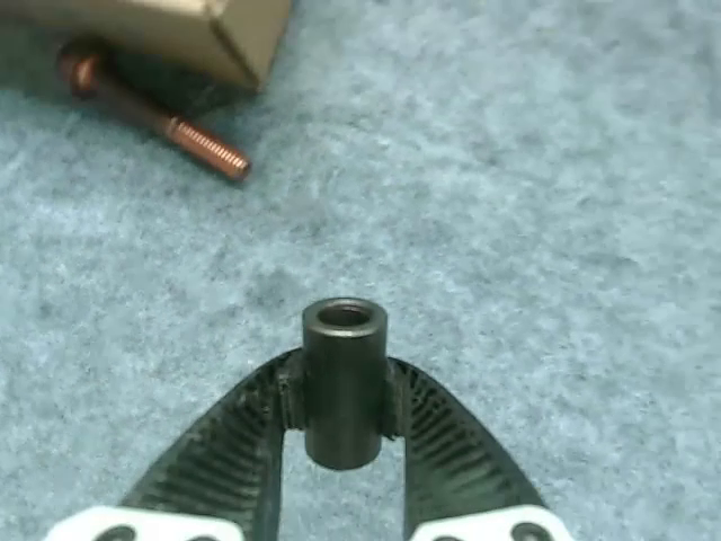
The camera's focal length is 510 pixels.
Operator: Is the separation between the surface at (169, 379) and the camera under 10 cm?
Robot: no
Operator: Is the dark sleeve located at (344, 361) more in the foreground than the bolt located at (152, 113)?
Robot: yes
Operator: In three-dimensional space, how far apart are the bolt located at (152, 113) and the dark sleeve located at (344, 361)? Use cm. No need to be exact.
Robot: The distance from the bolt located at (152, 113) to the dark sleeve located at (344, 361) is 13 cm.
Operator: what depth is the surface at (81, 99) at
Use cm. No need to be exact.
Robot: The surface at (81, 99) lies at roughly 19 cm from the camera.
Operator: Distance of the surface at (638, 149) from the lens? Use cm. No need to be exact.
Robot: Along the camera's viewing axis, the surface at (638, 149) is 17 cm out.
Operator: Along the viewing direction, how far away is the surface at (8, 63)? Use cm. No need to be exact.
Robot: From where the picture was taken, the surface at (8, 63) is about 19 cm away.
